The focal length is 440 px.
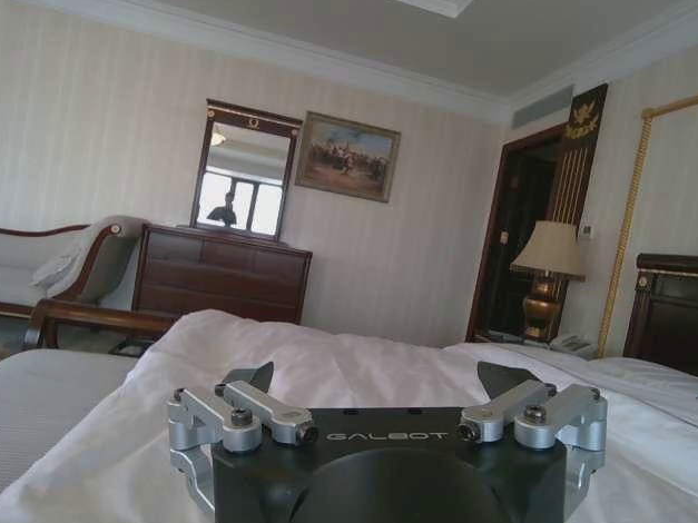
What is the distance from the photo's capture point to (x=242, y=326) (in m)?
1.478

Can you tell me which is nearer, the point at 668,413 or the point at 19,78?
the point at 668,413

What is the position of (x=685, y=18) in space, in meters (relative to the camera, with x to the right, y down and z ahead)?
(1.754, -1.269, 2.300)

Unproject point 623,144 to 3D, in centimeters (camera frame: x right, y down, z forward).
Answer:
(160.7, -68.6, 255.4)

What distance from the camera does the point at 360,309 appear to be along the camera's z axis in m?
3.760

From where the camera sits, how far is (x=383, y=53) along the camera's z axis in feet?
11.096

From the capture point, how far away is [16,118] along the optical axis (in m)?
3.159

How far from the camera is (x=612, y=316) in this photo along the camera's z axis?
2.388m

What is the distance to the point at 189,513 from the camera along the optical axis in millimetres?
503

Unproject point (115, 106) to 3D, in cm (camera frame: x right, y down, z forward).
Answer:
(-174.6, -116.0, 328.4)

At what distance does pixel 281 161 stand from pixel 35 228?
188.0 centimetres

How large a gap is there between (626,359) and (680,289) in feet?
1.459

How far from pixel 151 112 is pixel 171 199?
0.665 metres

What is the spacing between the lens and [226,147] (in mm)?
3419

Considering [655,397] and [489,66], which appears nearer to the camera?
[655,397]

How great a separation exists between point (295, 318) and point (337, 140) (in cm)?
150.4

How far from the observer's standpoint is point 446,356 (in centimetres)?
161.7

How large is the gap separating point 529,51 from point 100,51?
306.3 cm

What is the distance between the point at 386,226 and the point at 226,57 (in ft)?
6.038

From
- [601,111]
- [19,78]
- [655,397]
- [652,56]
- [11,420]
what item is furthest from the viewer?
[19,78]

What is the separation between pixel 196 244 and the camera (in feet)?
9.862

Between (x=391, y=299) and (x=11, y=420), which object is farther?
(x=391, y=299)

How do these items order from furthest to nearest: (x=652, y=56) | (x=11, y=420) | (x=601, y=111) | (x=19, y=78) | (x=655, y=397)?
(x=19, y=78) → (x=601, y=111) → (x=652, y=56) → (x=655, y=397) → (x=11, y=420)
